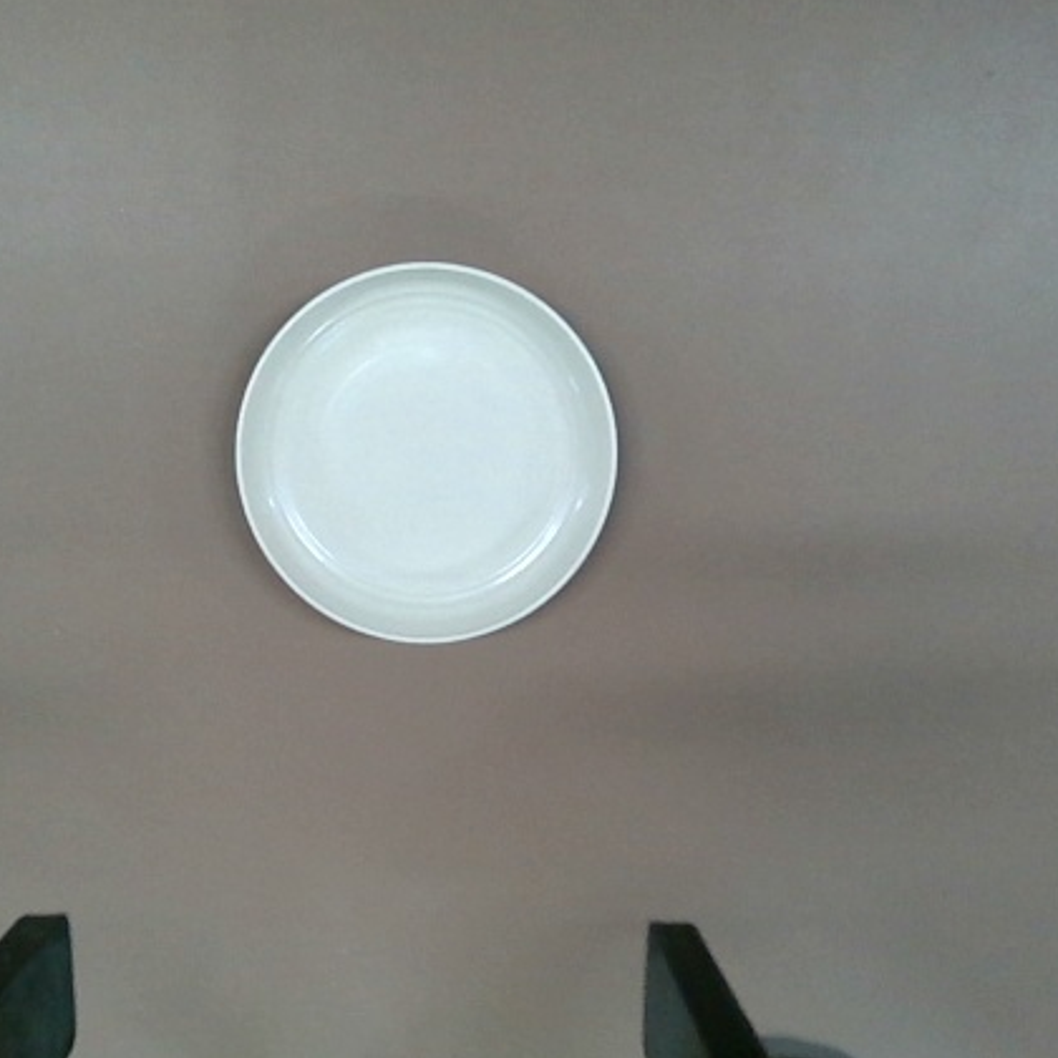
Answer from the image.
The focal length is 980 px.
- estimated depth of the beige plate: 52.5 centimetres
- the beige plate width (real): 20.0 centimetres
